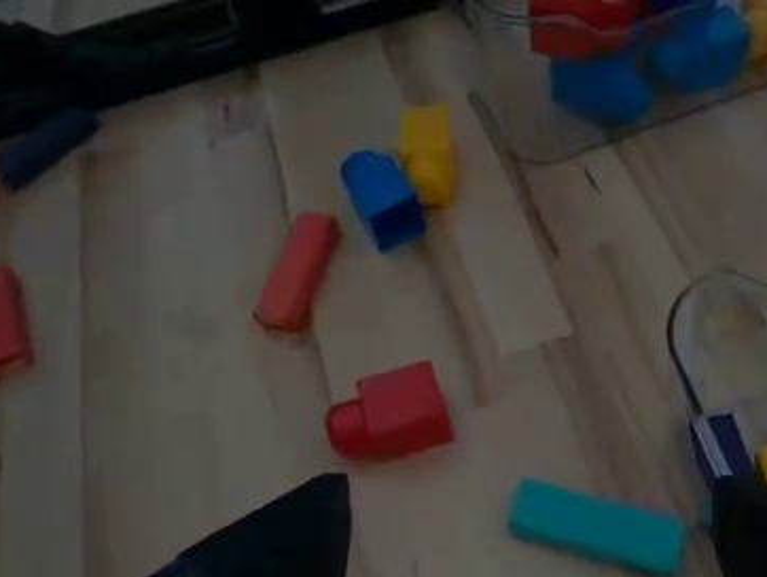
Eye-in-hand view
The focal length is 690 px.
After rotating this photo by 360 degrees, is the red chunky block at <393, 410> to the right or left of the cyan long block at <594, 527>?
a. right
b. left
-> b.
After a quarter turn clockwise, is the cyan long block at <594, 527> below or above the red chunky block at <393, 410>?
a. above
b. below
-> b.
